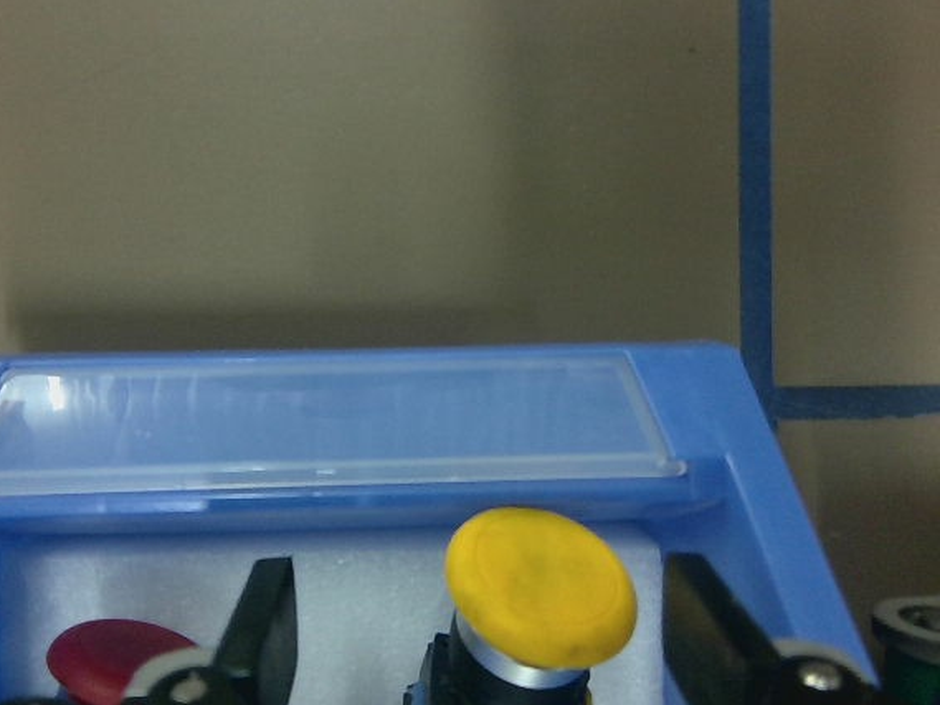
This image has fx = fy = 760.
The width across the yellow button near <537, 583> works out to 36mm.
